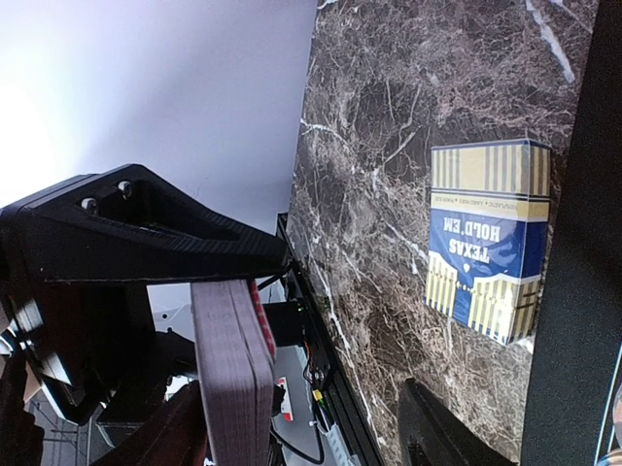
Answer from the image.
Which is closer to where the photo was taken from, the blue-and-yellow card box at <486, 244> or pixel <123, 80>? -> the blue-and-yellow card box at <486, 244>
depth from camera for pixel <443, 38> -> 17.1 cm
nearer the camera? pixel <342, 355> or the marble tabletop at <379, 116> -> the marble tabletop at <379, 116>
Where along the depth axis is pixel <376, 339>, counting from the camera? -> 27.7 cm
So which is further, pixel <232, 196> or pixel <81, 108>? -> pixel <232, 196>
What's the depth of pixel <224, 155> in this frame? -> 50.4 cm
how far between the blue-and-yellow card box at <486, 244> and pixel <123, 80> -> 47.6 cm
